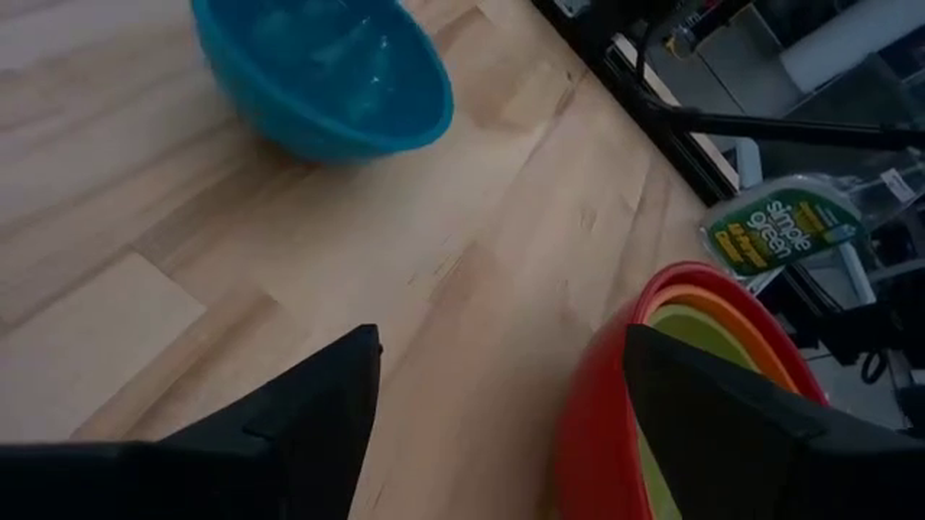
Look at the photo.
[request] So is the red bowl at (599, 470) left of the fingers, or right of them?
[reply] right
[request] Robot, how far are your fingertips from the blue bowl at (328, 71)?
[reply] ~10.0 inches
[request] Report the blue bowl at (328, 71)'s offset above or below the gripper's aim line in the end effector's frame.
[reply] up by 2.7 inches
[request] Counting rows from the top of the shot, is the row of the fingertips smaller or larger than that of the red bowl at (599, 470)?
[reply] smaller
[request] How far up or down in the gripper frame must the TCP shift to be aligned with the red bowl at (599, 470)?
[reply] down by 4.5 inches
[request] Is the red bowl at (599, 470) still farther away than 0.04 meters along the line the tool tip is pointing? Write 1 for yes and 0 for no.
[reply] 1
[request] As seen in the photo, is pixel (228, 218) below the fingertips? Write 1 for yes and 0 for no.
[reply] 0
